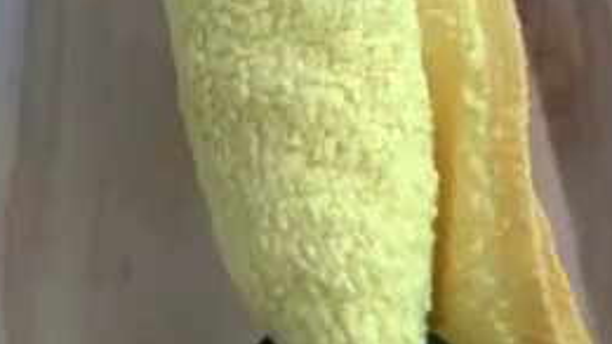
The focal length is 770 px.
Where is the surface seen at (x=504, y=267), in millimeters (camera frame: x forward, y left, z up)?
(101, -26, -13)

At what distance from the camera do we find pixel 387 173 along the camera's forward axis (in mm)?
96

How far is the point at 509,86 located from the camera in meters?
0.108

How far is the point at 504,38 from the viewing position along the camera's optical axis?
111 mm

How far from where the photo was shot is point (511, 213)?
10.3 centimetres

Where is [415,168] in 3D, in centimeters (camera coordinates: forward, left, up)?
(10.0, -1.4, 0.0)

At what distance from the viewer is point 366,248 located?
0.298 feet

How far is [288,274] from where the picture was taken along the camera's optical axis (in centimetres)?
8.9

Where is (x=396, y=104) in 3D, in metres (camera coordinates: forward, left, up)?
(0.101, -0.012, 0.009)

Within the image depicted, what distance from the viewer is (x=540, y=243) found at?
0.101 meters

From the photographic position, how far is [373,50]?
10.2 centimetres

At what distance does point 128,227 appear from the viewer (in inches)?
4.81
